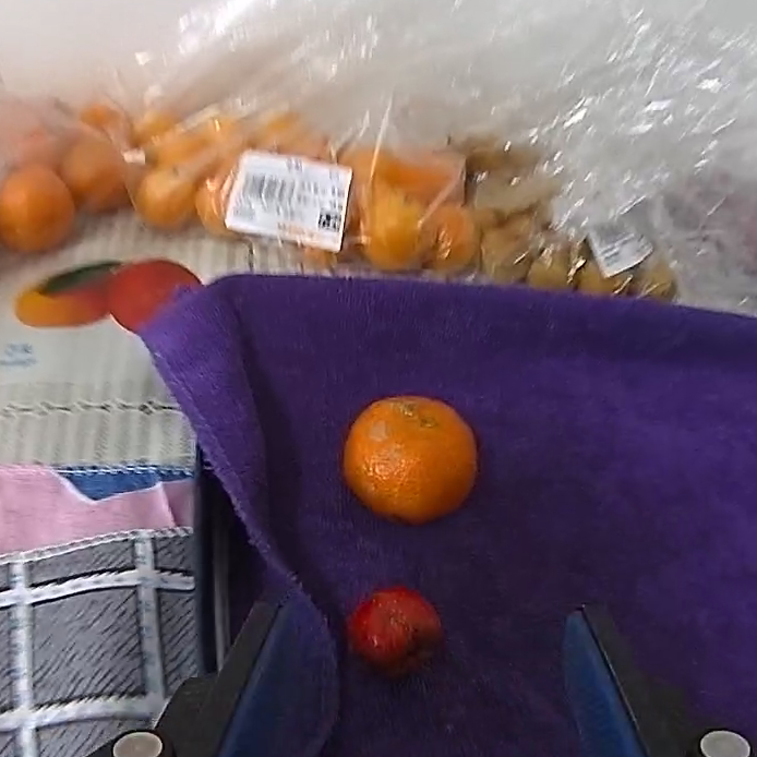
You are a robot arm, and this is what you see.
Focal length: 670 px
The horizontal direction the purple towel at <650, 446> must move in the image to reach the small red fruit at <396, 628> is left.
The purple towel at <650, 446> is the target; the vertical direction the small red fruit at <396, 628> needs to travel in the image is up.
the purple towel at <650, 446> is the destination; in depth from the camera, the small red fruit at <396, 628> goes farther
